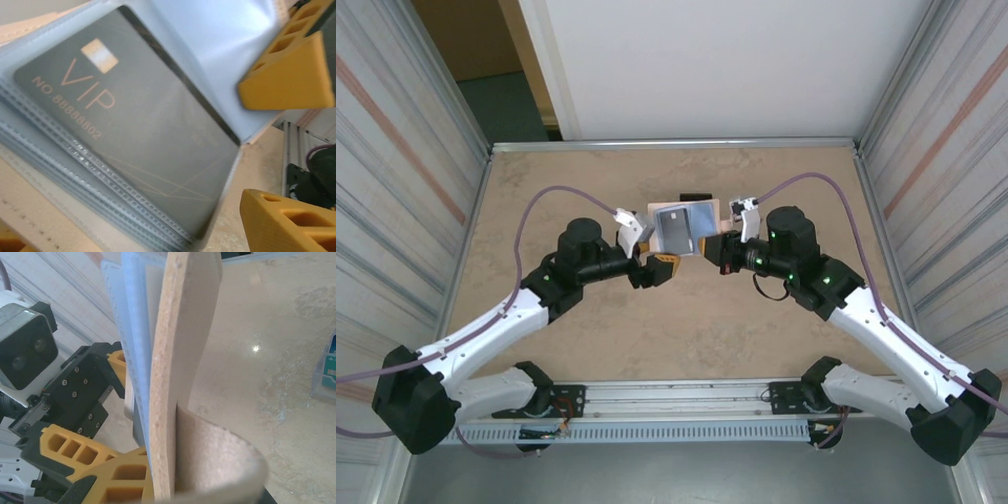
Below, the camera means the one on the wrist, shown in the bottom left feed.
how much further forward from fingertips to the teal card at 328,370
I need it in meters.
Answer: 0.207 meters
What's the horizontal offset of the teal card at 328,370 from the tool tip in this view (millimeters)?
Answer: right by 234 millimeters
